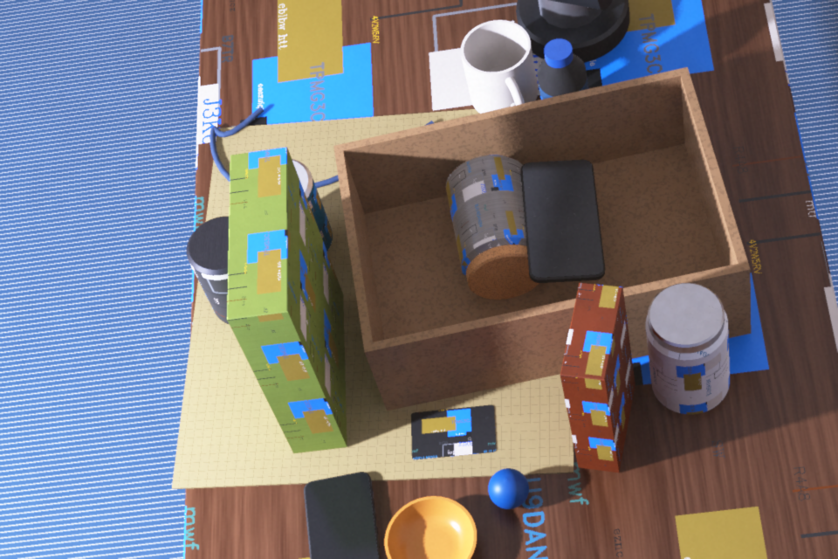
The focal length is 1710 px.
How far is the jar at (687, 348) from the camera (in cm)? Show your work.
Real span ≈ 7.6 cm
Edges: (648, 350), (728, 346)
Apparent span = √((728 - 648)² + (350 - 346)²) = 80 px
Distance = focal length · real span / apparent span = 1710 · 7.6 / 80 = 162.4 cm
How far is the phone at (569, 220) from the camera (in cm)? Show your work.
Real span ≈ 7.6 cm
Edges: (524, 224), (598, 218)
Apparent span = √((598 - 524)² + (224 - 218)²) = 74 px
Distance = focal length · real span / apparent span = 1710 · 7.6 / 74 = 175.6 cm
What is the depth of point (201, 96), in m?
2.041
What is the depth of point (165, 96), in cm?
298.6
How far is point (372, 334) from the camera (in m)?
1.682
